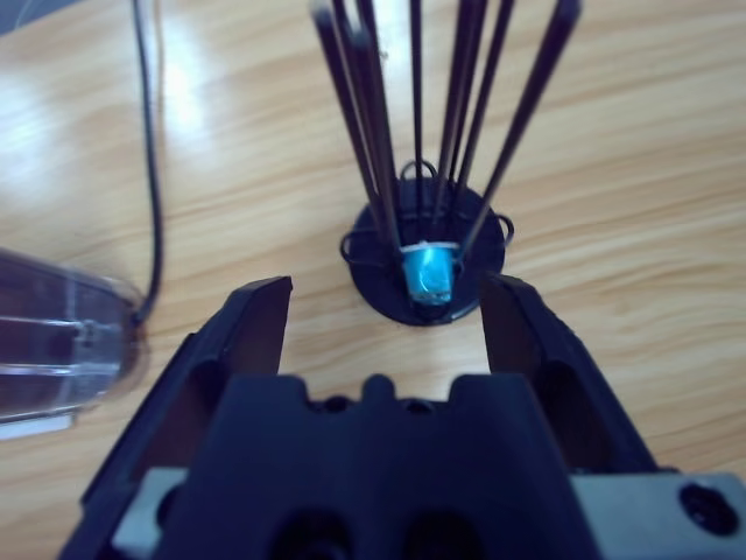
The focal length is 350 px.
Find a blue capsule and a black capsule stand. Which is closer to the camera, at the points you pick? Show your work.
Blue capsule: pixel (427, 273), depth ≈ 17.6 cm
Black capsule stand: pixel (385, 286), depth ≈ 24.1 cm
Depths: 17.6 < 24.1
Answer: blue capsule
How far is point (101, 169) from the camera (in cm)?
29.6
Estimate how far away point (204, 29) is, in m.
0.312
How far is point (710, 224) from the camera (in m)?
0.236
